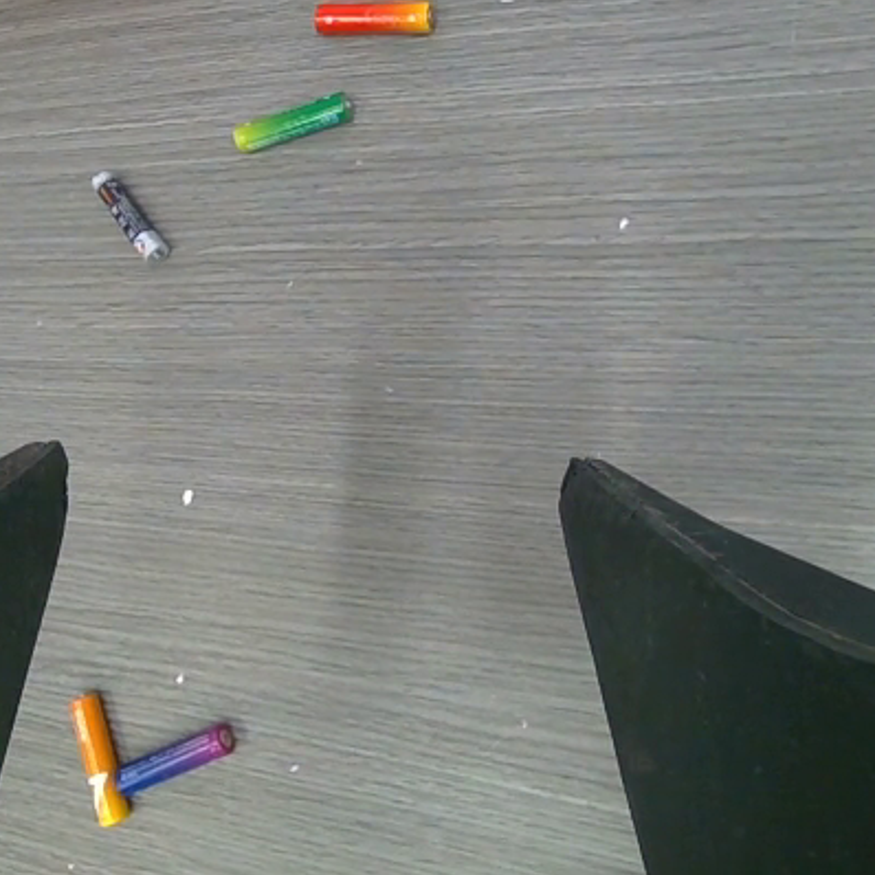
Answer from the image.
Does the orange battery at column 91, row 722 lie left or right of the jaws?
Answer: left
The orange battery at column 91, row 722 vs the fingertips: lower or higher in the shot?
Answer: lower
